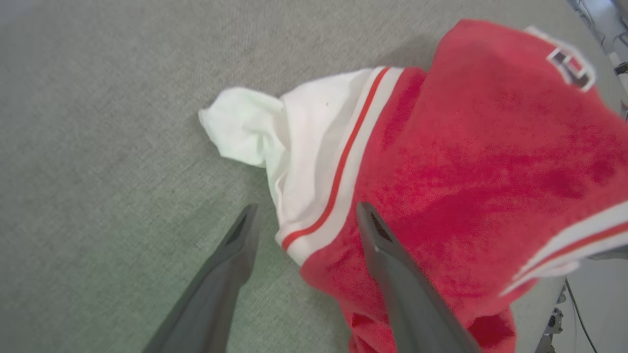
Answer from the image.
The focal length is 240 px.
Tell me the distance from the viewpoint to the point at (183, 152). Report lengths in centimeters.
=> 13.7 cm
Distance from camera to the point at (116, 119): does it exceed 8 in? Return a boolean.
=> false
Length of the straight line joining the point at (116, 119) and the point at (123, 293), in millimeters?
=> 95 mm
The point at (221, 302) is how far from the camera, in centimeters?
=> 6.2 cm
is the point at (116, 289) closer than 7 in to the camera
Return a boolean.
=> true
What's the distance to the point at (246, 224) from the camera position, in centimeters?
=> 8.7 cm
